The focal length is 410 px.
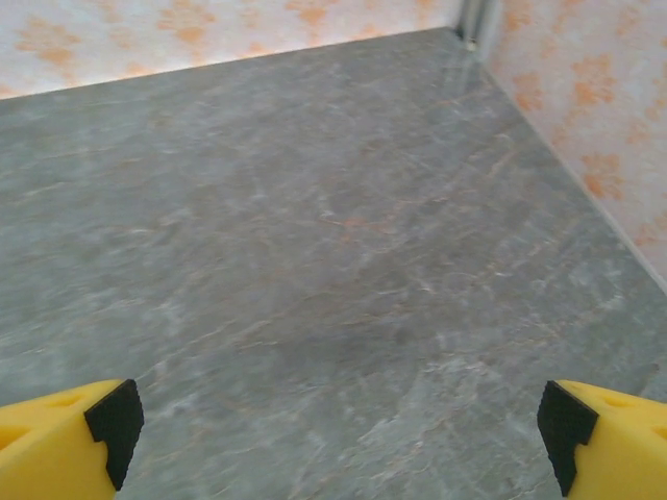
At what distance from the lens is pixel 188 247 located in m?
0.323

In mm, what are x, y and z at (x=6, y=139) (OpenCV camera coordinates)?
(-325, -105, 396)

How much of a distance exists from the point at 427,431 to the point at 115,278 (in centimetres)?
24.8

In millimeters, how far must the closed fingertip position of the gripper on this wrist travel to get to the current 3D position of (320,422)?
173

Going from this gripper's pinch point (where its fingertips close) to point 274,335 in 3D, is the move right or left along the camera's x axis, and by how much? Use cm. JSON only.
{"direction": "left", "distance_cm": 4.4}

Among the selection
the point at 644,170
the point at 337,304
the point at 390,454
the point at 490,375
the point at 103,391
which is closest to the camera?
the point at 103,391

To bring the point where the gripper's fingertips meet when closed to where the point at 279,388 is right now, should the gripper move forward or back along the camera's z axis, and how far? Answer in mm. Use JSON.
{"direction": "forward", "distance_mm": 169}

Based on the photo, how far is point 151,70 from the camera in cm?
47.3

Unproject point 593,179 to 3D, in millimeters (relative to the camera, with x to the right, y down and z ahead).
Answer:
(256, -67, 405)

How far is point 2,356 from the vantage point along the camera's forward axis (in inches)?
10.82

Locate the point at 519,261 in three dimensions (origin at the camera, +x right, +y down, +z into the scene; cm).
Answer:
(14.0, 1.2, 31.3)

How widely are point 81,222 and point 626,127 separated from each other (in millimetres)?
478

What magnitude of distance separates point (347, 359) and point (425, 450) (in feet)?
0.235

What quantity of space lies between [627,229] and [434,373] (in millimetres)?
256

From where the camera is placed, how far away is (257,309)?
11.51 inches

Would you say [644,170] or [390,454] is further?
[644,170]

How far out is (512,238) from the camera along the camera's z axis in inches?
12.81

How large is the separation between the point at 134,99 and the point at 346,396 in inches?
14.73

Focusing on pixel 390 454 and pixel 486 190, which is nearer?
pixel 390 454

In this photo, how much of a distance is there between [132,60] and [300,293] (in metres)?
0.360

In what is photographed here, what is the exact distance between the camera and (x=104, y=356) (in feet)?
0.899

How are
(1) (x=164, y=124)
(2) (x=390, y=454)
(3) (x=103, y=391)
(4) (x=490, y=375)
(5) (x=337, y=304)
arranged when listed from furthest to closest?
(1) (x=164, y=124) → (5) (x=337, y=304) → (4) (x=490, y=375) → (2) (x=390, y=454) → (3) (x=103, y=391)

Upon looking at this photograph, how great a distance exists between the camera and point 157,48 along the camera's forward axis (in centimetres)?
45.8

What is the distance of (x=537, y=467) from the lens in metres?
0.235

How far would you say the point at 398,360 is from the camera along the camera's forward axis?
0.271m

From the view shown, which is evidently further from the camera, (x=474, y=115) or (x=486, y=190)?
(x=474, y=115)

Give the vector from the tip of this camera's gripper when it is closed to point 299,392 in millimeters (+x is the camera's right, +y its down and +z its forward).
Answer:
(-25, 58, 167)
